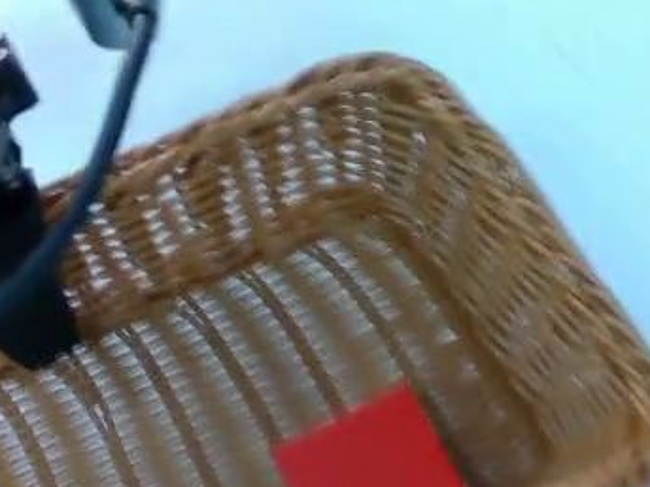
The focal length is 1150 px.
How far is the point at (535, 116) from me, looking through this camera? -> 60.8 cm or so.
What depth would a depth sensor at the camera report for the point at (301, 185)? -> Approximately 54.6 cm.
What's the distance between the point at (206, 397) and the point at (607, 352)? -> About 19.6 cm apart.
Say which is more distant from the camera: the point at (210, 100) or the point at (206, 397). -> The point at (210, 100) lies farther out.
